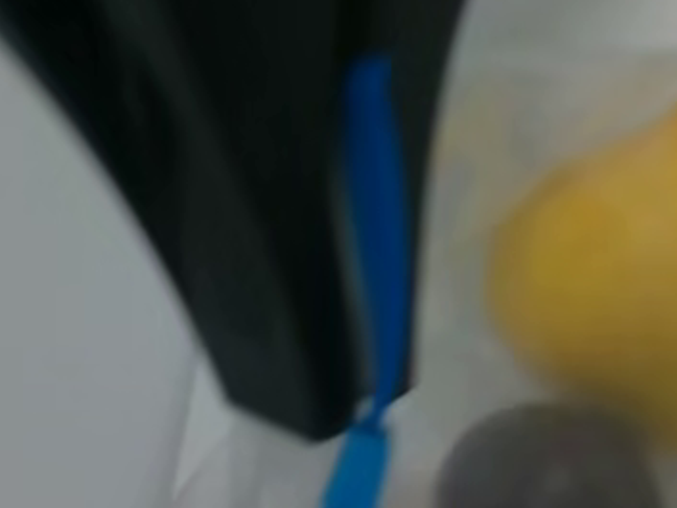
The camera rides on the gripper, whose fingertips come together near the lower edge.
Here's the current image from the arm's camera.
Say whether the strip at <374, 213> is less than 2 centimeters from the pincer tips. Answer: No.
